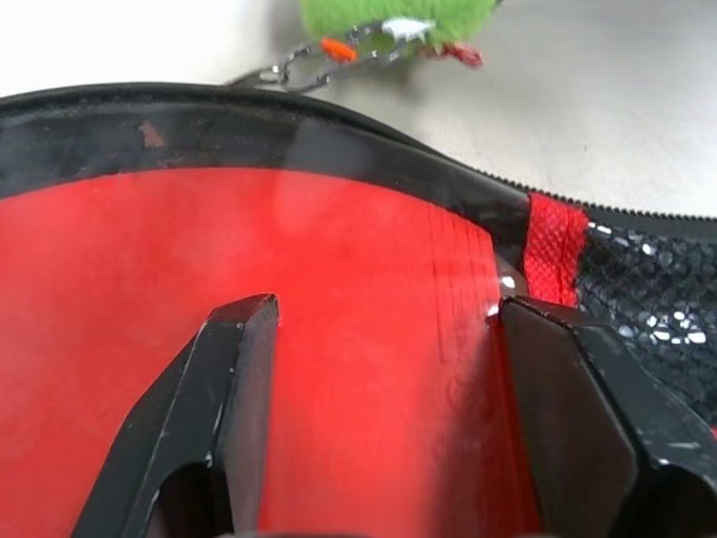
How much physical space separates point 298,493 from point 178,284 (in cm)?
4.7

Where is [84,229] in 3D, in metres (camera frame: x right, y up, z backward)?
(-0.057, 0.008, -0.115)

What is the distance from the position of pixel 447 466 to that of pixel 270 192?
0.223 feet

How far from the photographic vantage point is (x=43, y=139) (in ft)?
0.411

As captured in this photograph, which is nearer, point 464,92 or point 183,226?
point 183,226

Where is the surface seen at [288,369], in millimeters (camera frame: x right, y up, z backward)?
(-13, -19, -102)

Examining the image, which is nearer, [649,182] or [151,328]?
[151,328]

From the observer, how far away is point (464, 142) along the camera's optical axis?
155 millimetres

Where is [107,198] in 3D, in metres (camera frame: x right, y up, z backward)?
(-0.055, 0.015, -0.120)

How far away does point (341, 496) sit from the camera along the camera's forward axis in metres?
0.092

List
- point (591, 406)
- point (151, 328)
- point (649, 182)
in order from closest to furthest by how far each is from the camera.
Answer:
1. point (591, 406)
2. point (151, 328)
3. point (649, 182)

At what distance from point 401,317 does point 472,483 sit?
3.2cm

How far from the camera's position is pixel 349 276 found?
112 mm

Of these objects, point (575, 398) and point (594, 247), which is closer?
point (575, 398)

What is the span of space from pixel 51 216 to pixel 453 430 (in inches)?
3.65

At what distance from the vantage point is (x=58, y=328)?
4.08 inches

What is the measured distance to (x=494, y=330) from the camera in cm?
10.6

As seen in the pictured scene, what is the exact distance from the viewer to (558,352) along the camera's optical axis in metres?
0.080

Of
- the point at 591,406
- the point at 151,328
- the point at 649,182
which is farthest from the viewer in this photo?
the point at 649,182

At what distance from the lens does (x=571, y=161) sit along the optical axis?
0.155 metres

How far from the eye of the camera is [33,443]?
92mm

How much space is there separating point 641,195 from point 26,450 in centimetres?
15.0
